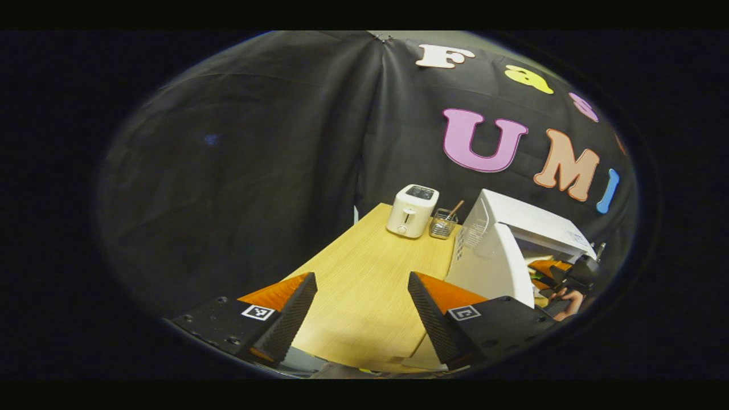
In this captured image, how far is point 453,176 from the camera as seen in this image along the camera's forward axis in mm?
661

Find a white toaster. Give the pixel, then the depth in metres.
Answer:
(412, 209), 0.537 metres

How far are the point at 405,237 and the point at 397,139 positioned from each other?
45.8 cm

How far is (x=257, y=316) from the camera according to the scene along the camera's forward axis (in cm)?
5.7

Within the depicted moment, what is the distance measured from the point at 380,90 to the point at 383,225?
2.213 ft

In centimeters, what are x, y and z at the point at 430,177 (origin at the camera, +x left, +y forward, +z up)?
(-27.2, 70.3, 13.2)

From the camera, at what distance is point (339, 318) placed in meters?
0.303

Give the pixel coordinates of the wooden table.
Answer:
(364, 267)

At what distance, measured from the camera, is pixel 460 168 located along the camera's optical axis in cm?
63.5

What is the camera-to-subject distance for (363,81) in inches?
23.36

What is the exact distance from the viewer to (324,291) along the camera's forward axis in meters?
0.364

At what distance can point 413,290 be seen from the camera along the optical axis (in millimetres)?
129

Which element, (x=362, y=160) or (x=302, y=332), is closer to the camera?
(x=302, y=332)

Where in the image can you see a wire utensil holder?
(443,223)

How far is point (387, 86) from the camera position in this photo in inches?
25.22

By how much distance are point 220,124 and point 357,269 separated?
22.12 inches

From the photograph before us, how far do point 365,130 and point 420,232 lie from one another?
552 millimetres

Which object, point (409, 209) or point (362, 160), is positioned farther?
point (362, 160)

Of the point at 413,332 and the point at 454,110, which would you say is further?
the point at 454,110

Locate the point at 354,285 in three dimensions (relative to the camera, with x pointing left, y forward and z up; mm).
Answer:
(22, 394, -212)
